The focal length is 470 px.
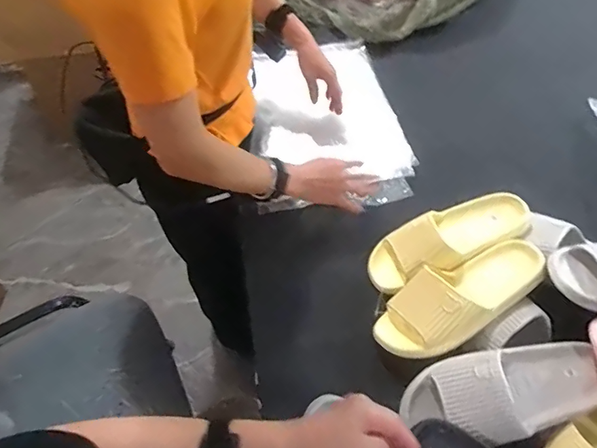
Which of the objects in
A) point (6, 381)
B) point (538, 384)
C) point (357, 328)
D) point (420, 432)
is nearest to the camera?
point (420, 432)

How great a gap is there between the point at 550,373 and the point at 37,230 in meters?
2.01

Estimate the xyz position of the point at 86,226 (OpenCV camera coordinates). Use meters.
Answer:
(-0.880, 0.012, 1.938)

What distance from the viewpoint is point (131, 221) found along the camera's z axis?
1930 millimetres

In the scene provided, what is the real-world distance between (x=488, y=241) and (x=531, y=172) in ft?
0.74

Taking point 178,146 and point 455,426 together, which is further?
point 178,146

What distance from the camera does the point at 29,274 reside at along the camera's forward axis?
178.3cm

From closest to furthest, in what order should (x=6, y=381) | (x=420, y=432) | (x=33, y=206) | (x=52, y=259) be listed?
(x=420, y=432) → (x=6, y=381) → (x=52, y=259) → (x=33, y=206)

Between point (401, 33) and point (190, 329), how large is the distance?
1.12 m

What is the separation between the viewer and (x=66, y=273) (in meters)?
1.81

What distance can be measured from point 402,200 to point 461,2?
1.896ft

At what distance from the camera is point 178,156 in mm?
637

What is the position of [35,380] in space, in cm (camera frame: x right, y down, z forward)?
(-56.8, 33.9, 101.1)

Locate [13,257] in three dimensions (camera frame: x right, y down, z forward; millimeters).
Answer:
(-1123, 133, 1844)

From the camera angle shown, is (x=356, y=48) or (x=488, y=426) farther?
(x=356, y=48)

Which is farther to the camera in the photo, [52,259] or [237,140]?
[52,259]

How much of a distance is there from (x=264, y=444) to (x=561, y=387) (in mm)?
385

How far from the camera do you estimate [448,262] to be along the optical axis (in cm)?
70.0

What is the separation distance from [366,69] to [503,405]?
2.349 ft

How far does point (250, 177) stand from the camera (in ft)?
2.18

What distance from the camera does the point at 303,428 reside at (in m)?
0.43

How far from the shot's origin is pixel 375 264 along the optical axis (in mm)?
745

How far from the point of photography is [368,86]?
0.98 meters
